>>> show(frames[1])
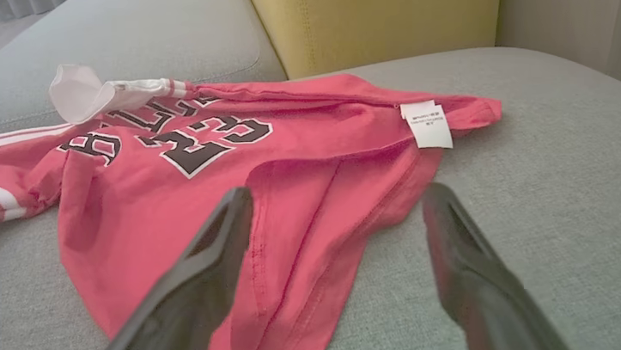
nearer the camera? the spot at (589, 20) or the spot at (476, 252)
The spot at (476, 252), I think.
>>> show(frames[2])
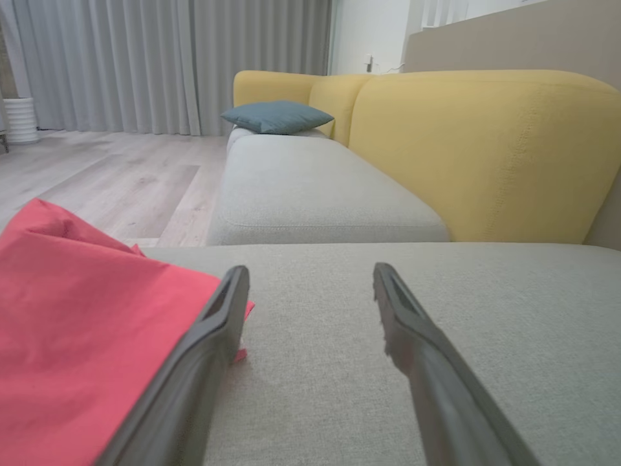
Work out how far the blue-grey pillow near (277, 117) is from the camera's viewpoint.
Close to 1700 mm.
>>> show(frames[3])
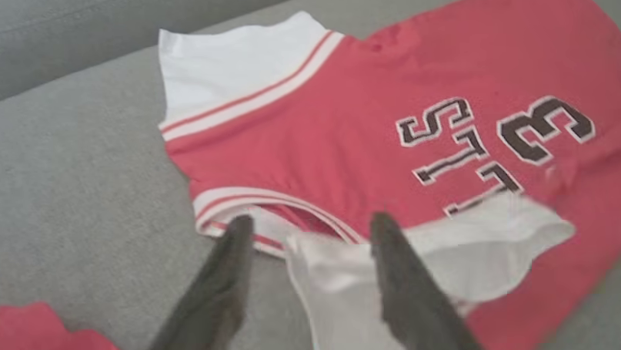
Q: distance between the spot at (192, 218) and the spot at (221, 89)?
Straight line: 107 mm.
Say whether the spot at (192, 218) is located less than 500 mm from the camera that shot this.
yes
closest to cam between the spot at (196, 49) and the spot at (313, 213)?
I'd say the spot at (313, 213).
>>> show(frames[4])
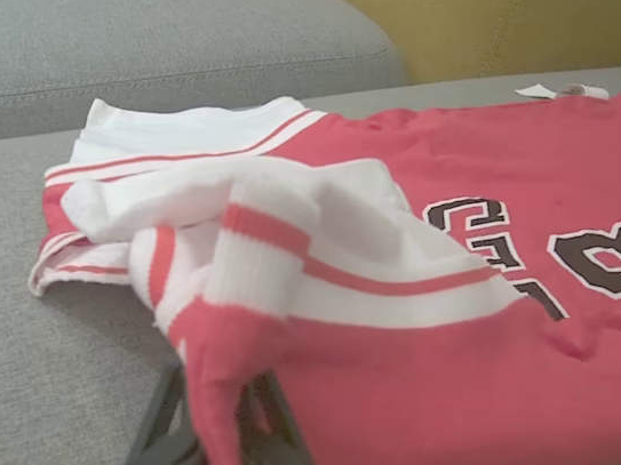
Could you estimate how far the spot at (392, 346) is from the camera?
Somewhere near 135 mm.
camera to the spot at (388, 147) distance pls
Around 302 mm.
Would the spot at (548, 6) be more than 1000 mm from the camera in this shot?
no
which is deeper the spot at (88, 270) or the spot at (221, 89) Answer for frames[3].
My answer is the spot at (221, 89).
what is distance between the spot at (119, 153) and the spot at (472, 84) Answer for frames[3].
It comes to 258 mm.
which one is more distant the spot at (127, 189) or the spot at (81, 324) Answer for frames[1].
It's the spot at (127, 189).
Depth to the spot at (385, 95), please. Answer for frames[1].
Approximately 318 mm.
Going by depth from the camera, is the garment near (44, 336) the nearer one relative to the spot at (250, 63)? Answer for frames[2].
yes
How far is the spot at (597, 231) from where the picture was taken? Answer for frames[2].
It's roughly 749 mm from the lens.
